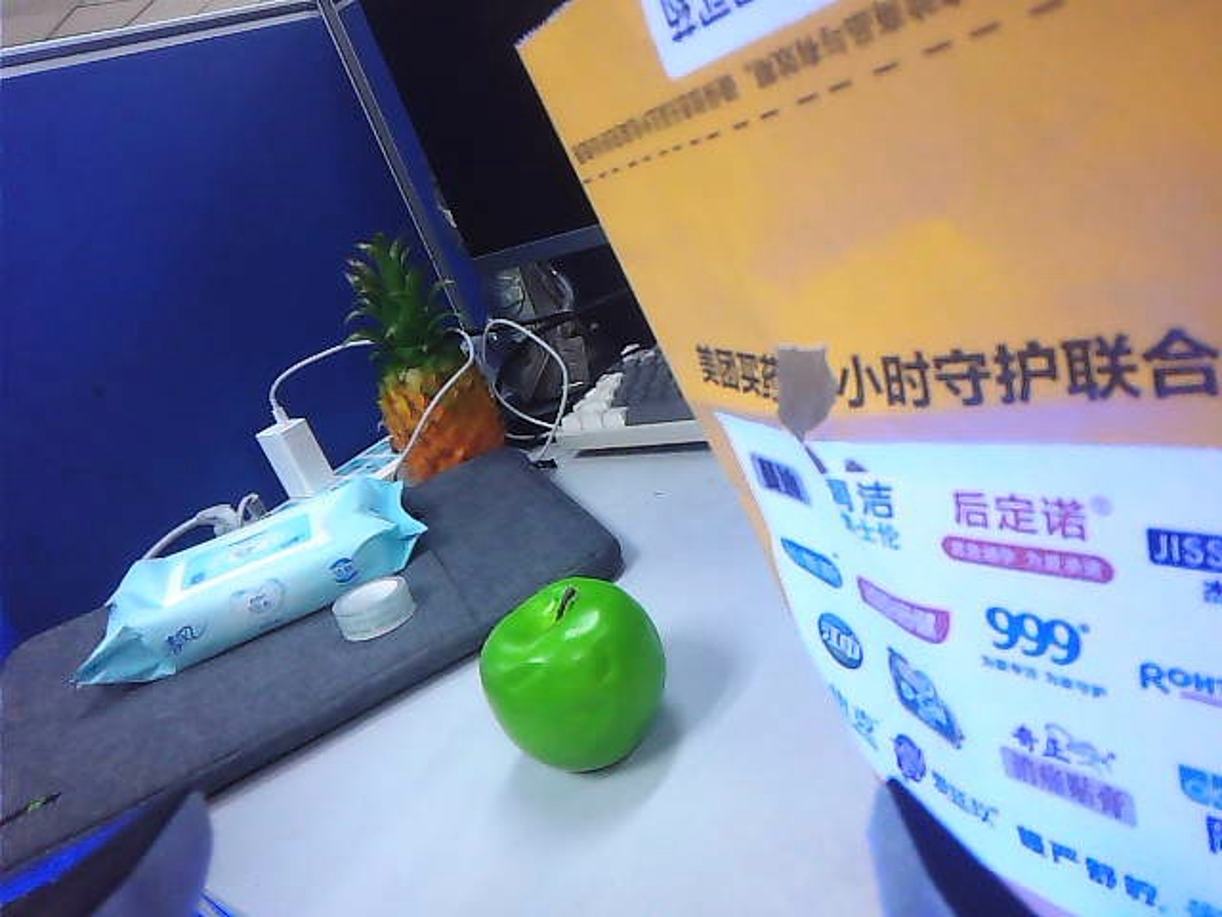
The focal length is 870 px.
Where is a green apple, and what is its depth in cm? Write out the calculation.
Location: (575, 660)
Endpoints: (527, 599), (628, 752)
Apparent size = sqrt((628 - 527)^2 + (752 - 599)^2) = 183 px
Physical size ≈ 8.2 cm
Distance = focal length * physical size / apparent size = 870 * 8.2 / 183 = 39.0 cm
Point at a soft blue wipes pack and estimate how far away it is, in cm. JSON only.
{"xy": [184, 606], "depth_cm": 57.9}
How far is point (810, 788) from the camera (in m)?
0.34
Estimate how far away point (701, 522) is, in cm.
56.9
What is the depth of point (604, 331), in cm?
81.5
